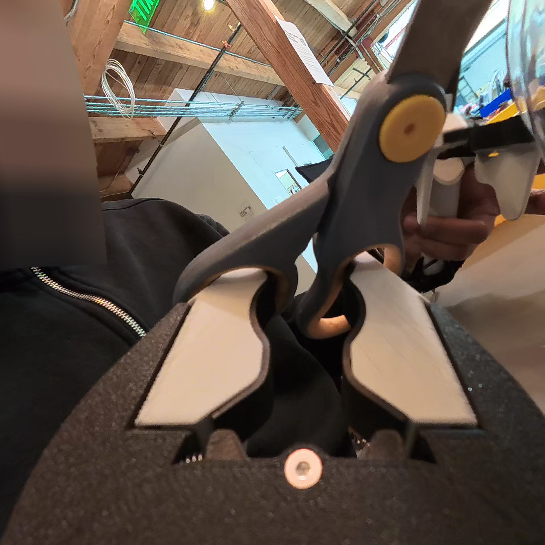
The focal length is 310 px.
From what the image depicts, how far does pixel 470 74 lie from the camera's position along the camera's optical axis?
4205mm

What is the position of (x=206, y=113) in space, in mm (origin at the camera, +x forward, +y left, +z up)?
(4158, 808, 2040)

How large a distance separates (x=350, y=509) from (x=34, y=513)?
50mm

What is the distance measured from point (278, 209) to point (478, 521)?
83 millimetres

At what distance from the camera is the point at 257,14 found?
5.810 ft

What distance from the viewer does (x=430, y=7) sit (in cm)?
6.1

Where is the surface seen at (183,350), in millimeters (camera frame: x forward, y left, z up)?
(83, 21, -19)

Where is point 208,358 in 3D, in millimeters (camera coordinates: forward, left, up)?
(80, 15, -21)

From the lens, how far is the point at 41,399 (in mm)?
215

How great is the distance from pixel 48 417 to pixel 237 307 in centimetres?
18.7

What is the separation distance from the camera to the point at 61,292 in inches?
10.23

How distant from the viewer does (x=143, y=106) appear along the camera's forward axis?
337.0 cm

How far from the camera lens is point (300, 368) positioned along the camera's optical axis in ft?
1.022

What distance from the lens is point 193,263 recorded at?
10.5 centimetres

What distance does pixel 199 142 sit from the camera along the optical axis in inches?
174.71

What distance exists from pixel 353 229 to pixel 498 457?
6.7 centimetres
